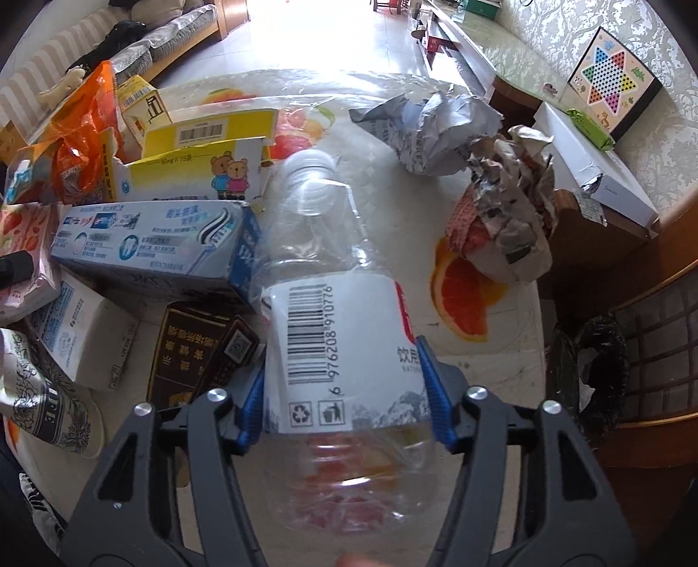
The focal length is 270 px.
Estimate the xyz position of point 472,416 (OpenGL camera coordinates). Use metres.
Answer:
(0.039, -0.044, -0.068)

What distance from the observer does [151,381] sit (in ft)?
0.318

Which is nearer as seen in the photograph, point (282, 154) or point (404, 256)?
point (404, 256)

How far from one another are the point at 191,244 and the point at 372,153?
0.141 m

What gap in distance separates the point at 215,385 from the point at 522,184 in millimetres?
174

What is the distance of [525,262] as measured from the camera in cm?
11.2

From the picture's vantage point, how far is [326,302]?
87 millimetres

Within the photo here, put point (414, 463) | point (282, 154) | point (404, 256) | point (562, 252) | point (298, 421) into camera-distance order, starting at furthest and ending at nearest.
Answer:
point (562, 252) > point (282, 154) > point (404, 256) > point (414, 463) > point (298, 421)

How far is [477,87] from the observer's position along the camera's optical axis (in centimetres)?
55.4

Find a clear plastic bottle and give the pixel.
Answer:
(340, 340)

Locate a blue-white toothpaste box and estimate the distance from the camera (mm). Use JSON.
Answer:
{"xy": [153, 244], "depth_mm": 95}

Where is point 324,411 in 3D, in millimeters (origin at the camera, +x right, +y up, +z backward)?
(-7, -43, -75)

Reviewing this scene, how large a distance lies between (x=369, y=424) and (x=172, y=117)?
0.321 m

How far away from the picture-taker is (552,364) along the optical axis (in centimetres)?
33.8

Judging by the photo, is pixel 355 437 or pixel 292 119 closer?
pixel 355 437

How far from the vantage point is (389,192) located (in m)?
0.168

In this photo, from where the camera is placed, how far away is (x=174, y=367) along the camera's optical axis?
10.3 centimetres

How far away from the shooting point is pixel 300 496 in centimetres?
9.6

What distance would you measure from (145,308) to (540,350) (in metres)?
0.243
